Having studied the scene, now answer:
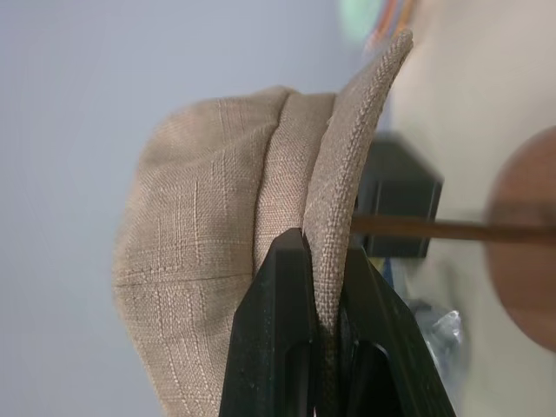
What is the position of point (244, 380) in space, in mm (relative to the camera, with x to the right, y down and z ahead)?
(-6, 28, 56)

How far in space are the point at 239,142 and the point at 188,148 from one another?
2.6 centimetres

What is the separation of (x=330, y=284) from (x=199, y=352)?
54mm

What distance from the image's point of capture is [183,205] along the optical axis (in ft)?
0.37

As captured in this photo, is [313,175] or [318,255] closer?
[318,255]

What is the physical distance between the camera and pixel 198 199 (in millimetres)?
112

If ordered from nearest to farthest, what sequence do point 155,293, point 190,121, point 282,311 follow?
point 282,311
point 155,293
point 190,121

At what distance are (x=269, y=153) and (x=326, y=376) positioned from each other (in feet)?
0.26

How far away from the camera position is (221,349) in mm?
100

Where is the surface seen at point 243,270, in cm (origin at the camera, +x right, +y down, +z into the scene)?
(-1.1, 1.9, 10.8)

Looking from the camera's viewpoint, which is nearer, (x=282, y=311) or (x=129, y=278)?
(x=282, y=311)

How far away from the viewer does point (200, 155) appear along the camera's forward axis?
13.2 centimetres

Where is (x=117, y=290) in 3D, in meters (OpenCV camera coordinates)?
(-0.050, 0.025, 0.106)

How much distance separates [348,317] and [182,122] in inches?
4.74

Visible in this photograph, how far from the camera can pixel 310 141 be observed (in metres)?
0.12

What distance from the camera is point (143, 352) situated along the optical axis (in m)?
0.11

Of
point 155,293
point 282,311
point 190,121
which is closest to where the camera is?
point 282,311

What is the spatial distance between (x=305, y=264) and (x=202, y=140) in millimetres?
86

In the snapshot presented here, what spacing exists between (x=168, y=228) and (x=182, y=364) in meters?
0.04

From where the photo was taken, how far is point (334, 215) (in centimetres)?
7.0

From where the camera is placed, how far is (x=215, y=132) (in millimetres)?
139

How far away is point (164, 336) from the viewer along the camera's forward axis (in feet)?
0.34

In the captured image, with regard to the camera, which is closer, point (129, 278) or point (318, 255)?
point (318, 255)
